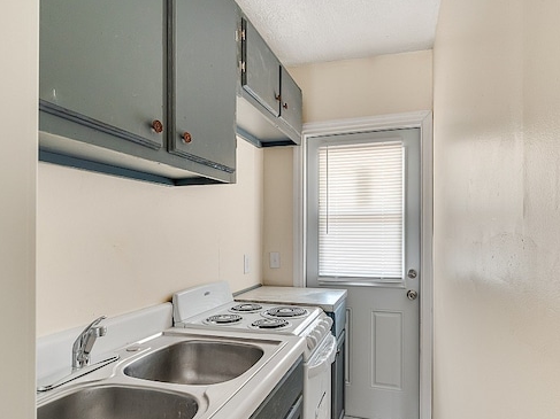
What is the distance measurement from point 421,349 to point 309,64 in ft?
6.96

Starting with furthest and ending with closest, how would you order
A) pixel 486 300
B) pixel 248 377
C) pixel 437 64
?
pixel 437 64 → pixel 248 377 → pixel 486 300

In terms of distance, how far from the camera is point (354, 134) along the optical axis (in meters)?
2.54

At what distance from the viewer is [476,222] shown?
3.31ft

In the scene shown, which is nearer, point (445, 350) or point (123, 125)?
point (123, 125)

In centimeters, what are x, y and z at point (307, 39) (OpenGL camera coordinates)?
(18, 105, -227)

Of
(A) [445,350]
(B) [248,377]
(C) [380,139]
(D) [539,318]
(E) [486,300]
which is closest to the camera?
(D) [539,318]

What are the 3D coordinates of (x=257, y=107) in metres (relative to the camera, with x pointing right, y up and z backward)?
(-0.11, 0.51, -1.83)

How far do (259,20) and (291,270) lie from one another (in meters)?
1.61

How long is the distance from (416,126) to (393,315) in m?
1.28

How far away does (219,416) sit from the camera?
85 centimetres

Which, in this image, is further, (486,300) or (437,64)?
(437,64)

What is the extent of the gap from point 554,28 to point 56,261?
4.41 feet

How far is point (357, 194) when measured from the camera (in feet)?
8.23

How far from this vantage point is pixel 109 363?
1191mm

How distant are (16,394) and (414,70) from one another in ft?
8.36

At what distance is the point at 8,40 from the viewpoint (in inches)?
17.7

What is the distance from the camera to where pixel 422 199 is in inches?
90.7

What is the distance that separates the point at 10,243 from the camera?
44 centimetres

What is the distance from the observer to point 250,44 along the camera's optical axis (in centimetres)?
173

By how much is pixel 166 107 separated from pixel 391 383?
7.26 feet

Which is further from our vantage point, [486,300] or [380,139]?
[380,139]

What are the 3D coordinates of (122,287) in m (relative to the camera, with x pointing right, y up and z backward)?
(-0.59, -0.30, -1.40)
